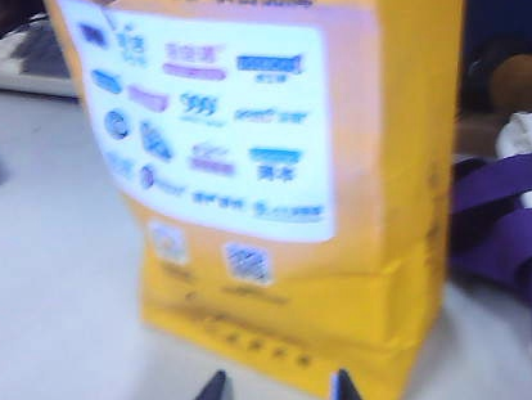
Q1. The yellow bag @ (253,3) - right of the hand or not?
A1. no

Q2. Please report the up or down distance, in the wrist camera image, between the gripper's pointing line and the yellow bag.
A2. Approximately 2.6 cm up.

